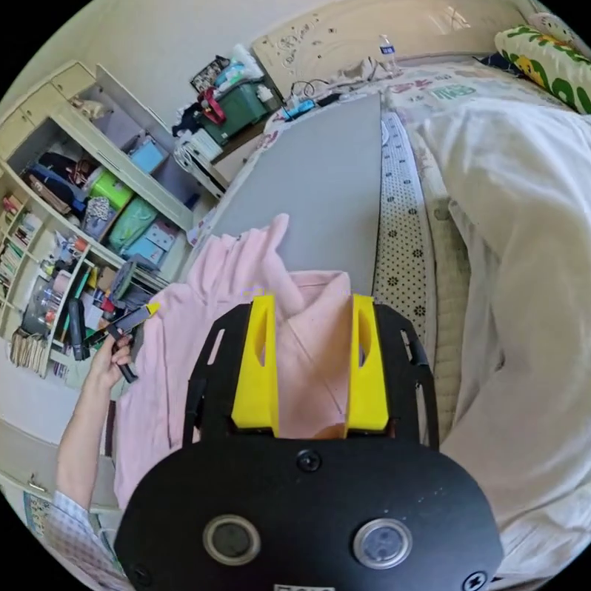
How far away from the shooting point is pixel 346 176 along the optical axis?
1.202 feet

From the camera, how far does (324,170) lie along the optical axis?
0.423 metres

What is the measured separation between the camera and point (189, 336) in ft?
1.223

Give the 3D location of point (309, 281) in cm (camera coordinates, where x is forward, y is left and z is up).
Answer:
(25.2, -1.6, 1.8)

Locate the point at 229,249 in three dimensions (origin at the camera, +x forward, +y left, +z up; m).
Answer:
(0.412, 0.134, 0.094)

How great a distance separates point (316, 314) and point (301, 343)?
2.9 centimetres

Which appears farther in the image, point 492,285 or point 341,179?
point 341,179

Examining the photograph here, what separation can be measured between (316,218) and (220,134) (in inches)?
68.60

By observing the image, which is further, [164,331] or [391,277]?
[164,331]

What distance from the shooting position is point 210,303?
375 millimetres

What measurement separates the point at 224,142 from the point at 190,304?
1.725 m

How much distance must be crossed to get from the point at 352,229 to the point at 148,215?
2359 mm

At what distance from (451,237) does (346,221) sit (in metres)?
0.156

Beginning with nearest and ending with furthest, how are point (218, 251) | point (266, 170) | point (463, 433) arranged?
1. point (463, 433)
2. point (218, 251)
3. point (266, 170)

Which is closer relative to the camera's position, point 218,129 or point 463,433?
point 463,433

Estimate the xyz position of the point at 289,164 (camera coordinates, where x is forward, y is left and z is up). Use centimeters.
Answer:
(55.5, 2.5, 38.4)

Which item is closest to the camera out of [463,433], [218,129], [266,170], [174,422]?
[463,433]

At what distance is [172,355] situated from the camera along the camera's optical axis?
1.265ft

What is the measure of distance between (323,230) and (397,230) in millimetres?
117

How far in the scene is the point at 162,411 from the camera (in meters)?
0.316

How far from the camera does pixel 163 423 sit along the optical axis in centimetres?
29.0

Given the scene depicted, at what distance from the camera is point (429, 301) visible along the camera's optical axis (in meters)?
0.190

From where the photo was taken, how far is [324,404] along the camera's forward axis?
164 mm
